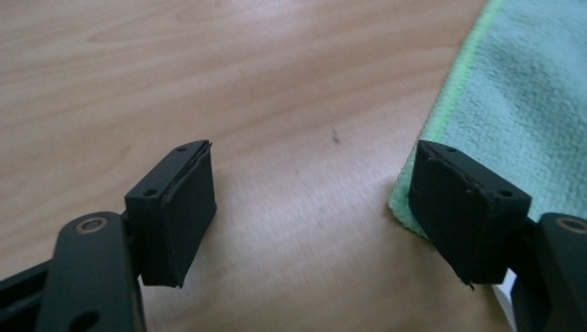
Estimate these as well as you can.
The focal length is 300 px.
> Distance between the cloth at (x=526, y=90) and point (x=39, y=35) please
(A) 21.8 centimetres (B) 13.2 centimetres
(A)
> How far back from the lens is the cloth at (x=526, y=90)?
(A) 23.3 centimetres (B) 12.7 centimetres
(B)
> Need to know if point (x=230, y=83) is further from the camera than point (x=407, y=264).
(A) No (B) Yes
(B)
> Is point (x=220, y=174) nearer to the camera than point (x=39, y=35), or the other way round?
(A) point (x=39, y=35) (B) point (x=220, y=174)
(B)
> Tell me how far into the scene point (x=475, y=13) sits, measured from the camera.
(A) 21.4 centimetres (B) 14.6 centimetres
(B)
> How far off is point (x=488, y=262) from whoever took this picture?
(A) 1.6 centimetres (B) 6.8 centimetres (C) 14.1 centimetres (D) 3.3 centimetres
(B)
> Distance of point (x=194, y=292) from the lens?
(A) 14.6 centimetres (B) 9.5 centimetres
(B)
